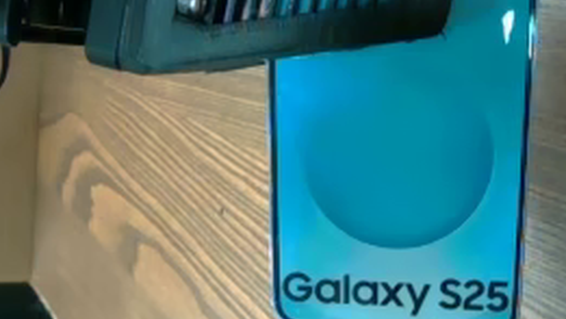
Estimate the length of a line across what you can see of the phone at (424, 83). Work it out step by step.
Physical size ≈ 6.8 cm
Endpoints: (271, 81), (529, 86)
Size in pixels = √((529 - 271)² + (86 - 81)²) = 258 px
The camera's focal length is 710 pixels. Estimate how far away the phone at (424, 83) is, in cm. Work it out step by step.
Distance = focal length × physical size / size in pixels = 710 × 6.8 / 258 = 18.7 cm
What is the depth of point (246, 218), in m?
0.429
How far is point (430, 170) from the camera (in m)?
0.187
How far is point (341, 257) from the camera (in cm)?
19.7
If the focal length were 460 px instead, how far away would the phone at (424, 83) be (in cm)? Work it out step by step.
Distance = focal length × physical size / size in pixels = 460 × 6.8 / 258 = 12.1 cm
